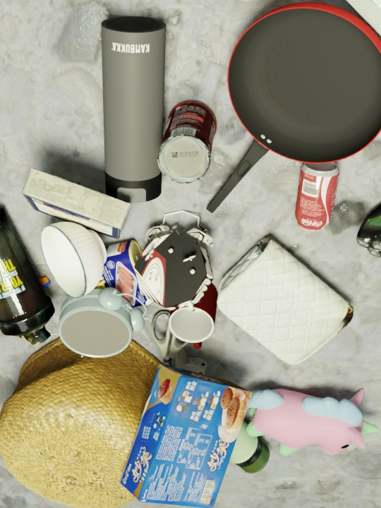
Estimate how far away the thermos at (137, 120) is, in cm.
88.2
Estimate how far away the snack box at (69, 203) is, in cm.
94.2
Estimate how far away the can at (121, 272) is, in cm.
105.3
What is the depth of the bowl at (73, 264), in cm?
97.4
